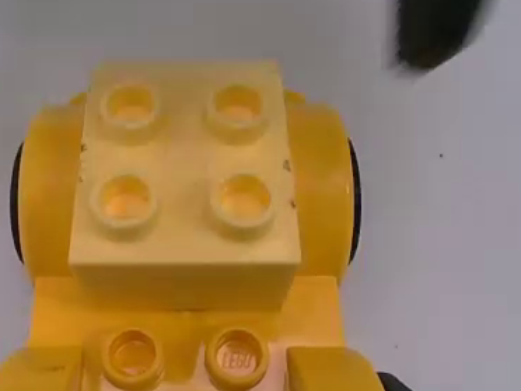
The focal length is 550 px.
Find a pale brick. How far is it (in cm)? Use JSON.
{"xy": [185, 217], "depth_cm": 7.6}
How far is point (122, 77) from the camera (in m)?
0.087
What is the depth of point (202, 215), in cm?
7.6
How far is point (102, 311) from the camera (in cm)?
9.0
